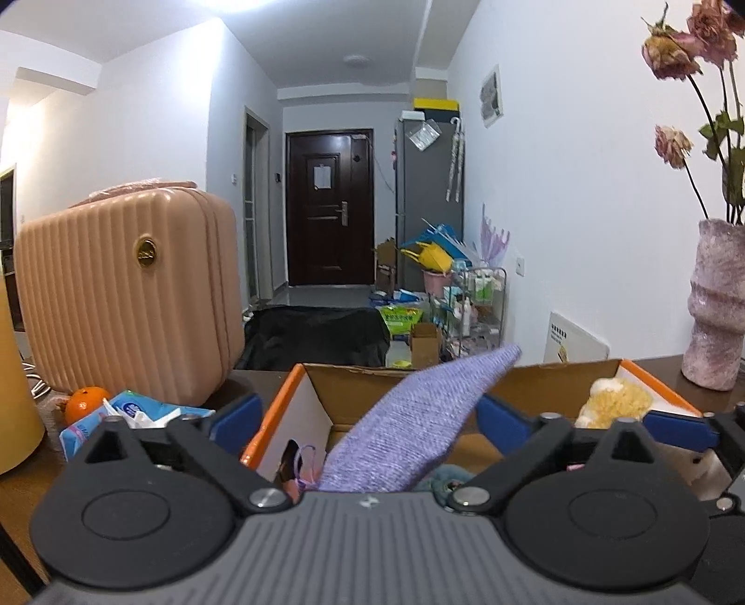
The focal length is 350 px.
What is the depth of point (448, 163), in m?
2.64
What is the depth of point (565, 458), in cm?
8.0
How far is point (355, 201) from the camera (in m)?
4.38
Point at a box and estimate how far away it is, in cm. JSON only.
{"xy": [425, 341], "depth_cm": 205.2}
